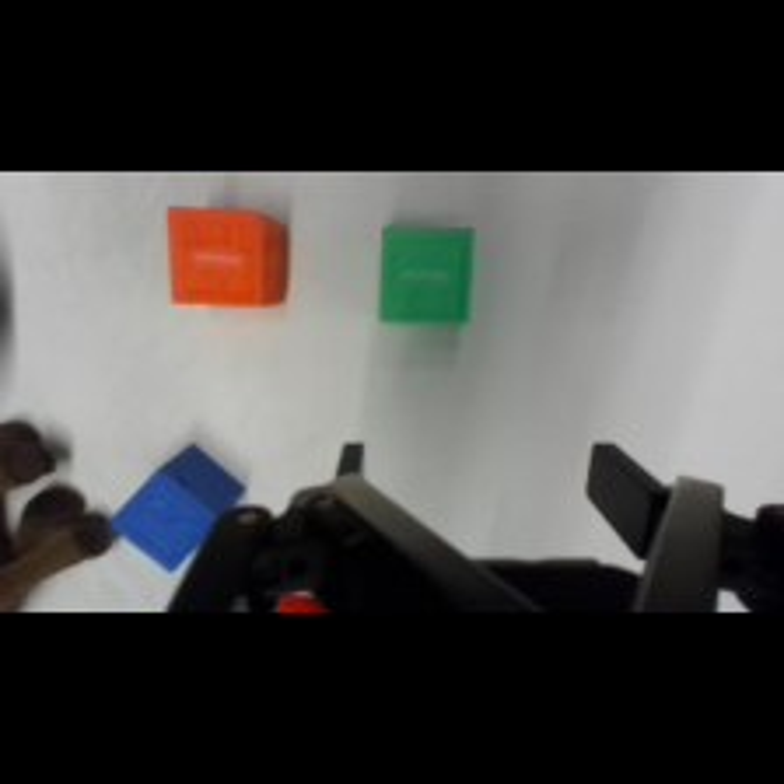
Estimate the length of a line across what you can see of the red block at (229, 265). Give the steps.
Physical span ≈ 5.3 cm
Edge pixels: (229, 211), (229, 306)
Apparent span = 306 − 211 = 95 px
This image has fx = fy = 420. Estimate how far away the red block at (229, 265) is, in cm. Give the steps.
Depth = focal length × physical span ÷ apparent span = 420 × 5.3 ÷ 95 = 23.4 cm
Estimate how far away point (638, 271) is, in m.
0.30
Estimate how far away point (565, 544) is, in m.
0.34
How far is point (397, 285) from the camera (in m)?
0.25
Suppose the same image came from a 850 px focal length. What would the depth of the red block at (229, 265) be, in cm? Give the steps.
Depth = focal length × physical span ÷ apparent span = 850 × 5.3 ÷ 95 = 47.4 cm
